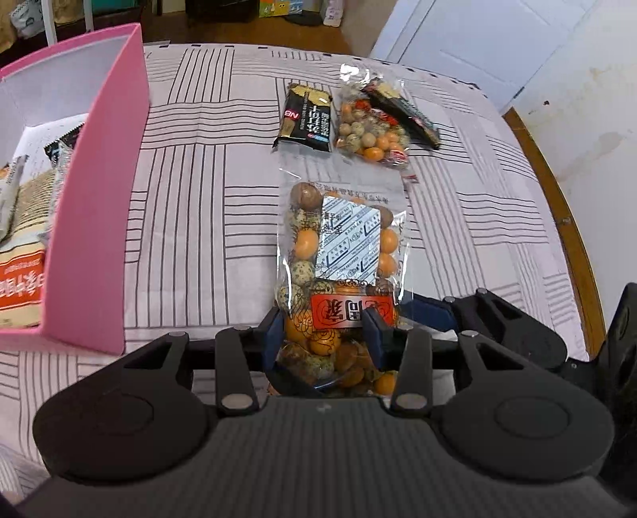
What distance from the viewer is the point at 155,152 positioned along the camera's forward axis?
258mm

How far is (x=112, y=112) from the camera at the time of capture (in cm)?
17.0

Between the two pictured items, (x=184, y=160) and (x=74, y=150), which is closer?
(x=74, y=150)

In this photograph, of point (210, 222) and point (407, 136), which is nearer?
point (210, 222)

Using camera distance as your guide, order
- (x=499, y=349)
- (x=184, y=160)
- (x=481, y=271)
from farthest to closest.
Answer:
(x=481, y=271)
(x=184, y=160)
(x=499, y=349)

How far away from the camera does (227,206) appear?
0.255 metres

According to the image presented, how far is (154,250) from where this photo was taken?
221 millimetres

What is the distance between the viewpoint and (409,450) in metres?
0.046

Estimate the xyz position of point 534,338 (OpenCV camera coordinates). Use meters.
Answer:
(0.119, 0.052, 0.130)

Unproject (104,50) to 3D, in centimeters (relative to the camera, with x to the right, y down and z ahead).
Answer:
(-22.8, -20.4, 19.5)

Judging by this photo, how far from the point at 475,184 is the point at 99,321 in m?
0.432

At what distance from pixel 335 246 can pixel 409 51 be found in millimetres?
1377

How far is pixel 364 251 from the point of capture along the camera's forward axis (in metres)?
0.164

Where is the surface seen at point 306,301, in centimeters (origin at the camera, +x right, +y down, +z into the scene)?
(-0.8, 2.8, 15.2)

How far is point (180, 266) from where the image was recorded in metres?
0.222

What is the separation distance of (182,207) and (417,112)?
309 mm

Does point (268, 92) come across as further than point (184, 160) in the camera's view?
Yes

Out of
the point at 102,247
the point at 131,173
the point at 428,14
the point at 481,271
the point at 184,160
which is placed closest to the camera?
the point at 102,247

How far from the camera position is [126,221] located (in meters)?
0.219

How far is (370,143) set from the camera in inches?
11.87

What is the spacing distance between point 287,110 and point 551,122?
5.566 feet

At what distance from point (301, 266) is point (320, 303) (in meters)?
0.021

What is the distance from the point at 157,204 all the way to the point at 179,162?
0.051 metres
